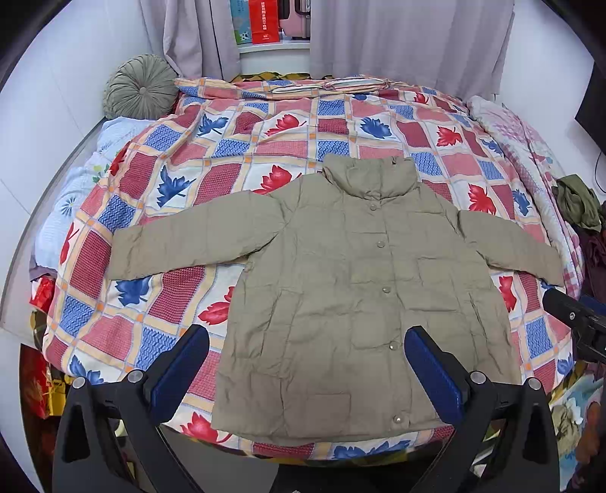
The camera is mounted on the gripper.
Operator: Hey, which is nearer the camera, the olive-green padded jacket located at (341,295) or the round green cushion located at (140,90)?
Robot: The olive-green padded jacket
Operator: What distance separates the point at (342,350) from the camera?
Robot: 34.7 centimeters
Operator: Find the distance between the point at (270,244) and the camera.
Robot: 45.3 centimeters
